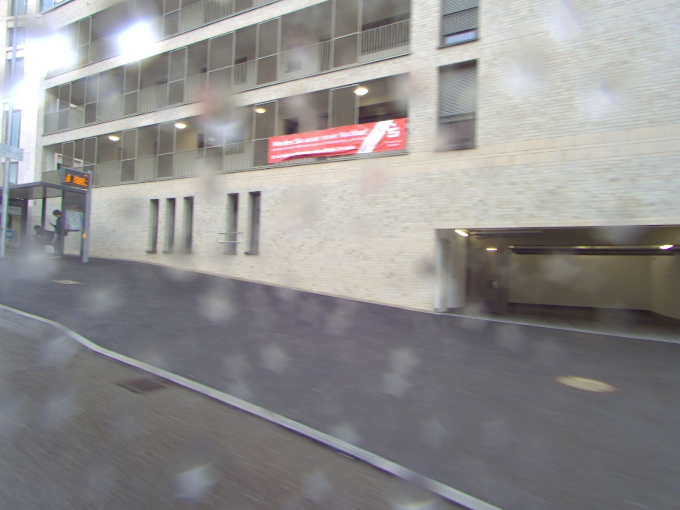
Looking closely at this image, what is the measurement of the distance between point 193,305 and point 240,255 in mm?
5851

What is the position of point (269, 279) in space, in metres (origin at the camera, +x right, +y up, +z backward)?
(-2.46, -0.81, -14.49)

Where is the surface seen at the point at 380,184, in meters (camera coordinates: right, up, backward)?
(1.21, 2.07, -12.86)

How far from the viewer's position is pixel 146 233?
57.4 feet

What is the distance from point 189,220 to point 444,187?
33.6 feet

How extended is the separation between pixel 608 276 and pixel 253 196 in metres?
17.6

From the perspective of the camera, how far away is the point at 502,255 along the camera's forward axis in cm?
1576

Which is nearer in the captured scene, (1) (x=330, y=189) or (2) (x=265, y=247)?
(1) (x=330, y=189)

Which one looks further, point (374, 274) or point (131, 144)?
point (131, 144)

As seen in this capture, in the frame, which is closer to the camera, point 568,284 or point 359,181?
point 359,181

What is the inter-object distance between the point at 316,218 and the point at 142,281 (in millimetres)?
5625

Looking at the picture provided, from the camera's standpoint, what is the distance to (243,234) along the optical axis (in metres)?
15.1

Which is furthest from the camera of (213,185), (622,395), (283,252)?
(213,185)

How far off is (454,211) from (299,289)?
5.49 m

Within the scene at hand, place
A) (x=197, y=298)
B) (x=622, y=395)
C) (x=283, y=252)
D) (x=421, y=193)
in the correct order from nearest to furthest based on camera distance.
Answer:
(x=622, y=395) → (x=197, y=298) → (x=421, y=193) → (x=283, y=252)

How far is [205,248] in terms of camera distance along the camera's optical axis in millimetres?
15932

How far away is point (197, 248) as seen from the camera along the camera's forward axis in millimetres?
16164

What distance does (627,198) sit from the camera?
1002 cm

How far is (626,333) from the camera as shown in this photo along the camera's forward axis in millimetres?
10919

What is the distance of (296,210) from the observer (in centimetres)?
1410

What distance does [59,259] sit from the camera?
15483 millimetres

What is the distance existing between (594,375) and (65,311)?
8.78 m

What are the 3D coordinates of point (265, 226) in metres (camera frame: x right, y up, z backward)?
(-2.62, 0.95, -14.69)
